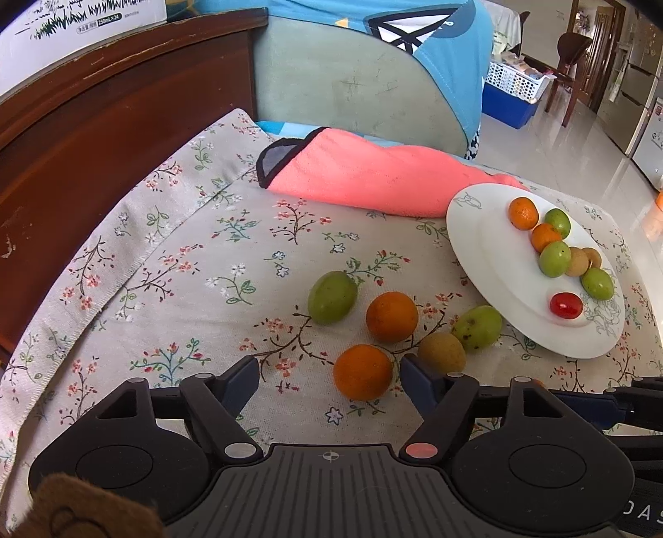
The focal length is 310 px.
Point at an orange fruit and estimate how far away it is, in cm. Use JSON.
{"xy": [362, 371], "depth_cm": 15.5}
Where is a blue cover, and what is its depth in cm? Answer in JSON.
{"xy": [450, 36], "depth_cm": 25.4}
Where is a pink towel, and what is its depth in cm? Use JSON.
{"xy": [332, 166], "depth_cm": 27.1}
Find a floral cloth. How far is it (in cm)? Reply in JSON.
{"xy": [201, 270], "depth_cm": 22.3}
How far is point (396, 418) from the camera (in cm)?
16.1
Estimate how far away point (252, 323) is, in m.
0.19
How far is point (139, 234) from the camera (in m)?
0.23
